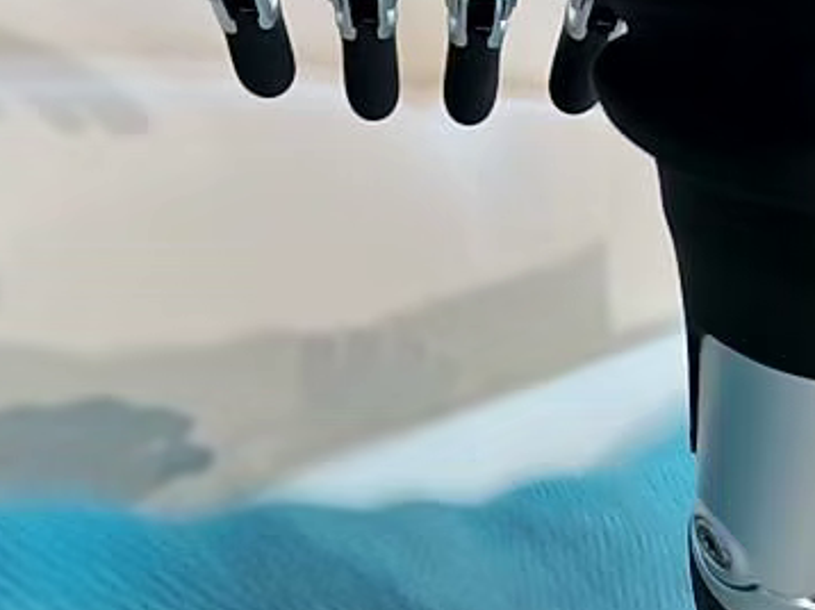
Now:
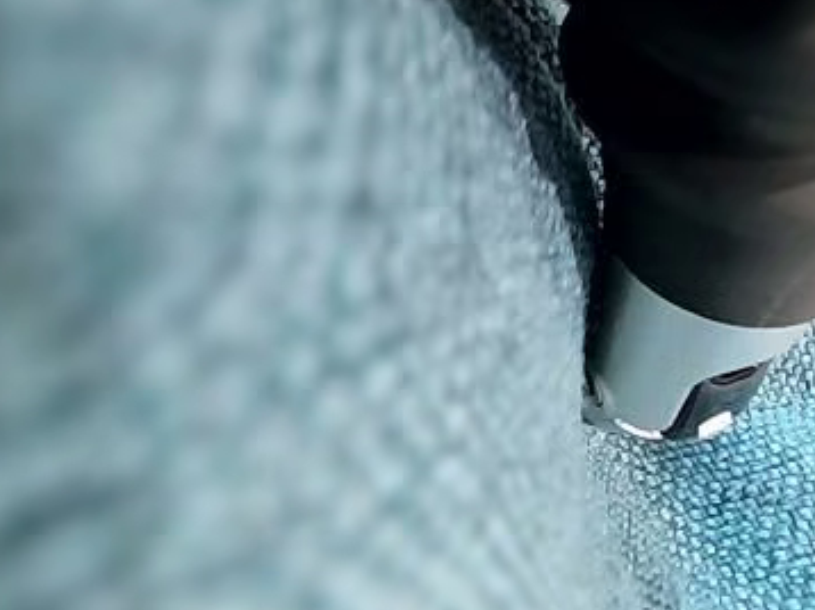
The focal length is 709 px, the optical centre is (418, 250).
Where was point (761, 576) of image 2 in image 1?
out of view
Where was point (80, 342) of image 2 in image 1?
out of view
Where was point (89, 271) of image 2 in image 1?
out of view
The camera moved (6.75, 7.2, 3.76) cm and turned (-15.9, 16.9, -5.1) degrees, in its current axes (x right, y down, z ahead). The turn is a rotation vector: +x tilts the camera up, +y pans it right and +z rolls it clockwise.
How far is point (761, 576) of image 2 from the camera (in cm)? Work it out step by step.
Match in image 1: out of view, so can't triangulate
Depth: about 9.2 cm
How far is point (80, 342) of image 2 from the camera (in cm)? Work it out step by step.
Match in image 1: out of view, so can't triangulate
Depth: about 4.2 cm
